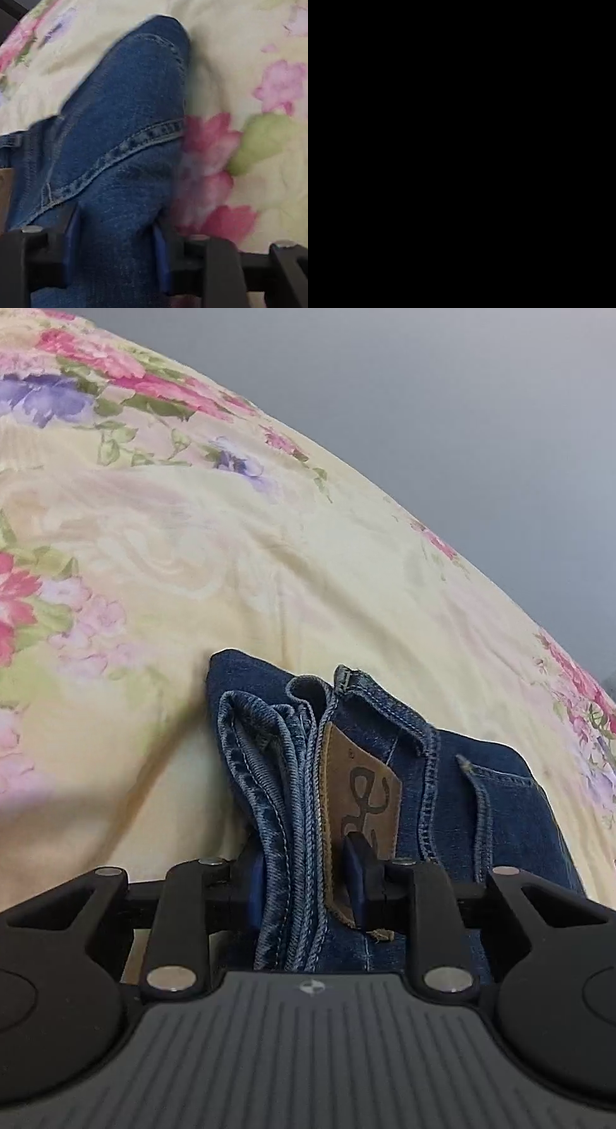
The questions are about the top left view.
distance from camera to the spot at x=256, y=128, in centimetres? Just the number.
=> 19.6
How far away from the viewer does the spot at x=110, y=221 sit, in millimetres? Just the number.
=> 137
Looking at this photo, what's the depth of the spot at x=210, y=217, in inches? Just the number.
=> 7.3
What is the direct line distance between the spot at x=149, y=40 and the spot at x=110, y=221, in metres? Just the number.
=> 0.138
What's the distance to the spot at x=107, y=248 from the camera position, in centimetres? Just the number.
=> 13.1
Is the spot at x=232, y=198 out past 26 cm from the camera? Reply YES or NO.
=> NO
